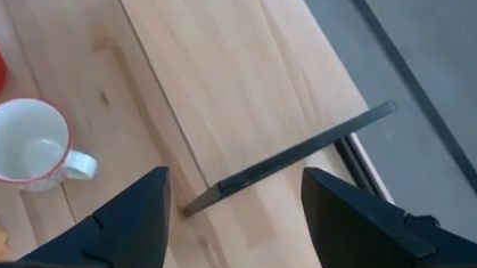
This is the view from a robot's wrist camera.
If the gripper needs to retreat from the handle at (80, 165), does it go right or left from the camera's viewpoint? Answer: right
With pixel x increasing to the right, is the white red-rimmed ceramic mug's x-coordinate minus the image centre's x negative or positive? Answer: negative
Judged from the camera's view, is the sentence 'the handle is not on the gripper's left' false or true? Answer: false
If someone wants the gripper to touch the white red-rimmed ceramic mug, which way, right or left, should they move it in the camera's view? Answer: left
